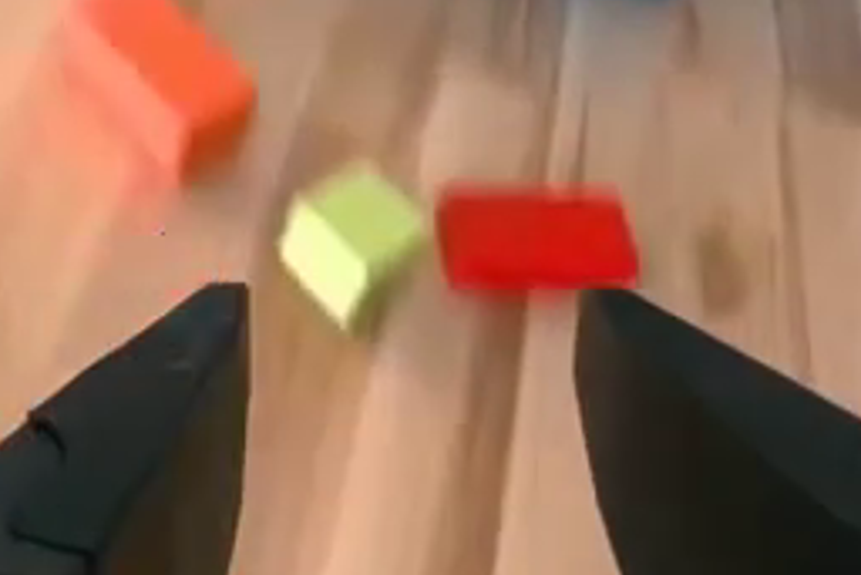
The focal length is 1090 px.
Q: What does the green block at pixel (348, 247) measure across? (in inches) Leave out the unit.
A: 1.5
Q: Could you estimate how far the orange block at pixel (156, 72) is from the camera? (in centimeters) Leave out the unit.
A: 32.2
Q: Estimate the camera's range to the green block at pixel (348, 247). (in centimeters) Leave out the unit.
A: 29.9
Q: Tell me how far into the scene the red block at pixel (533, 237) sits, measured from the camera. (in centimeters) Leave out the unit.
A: 33.9
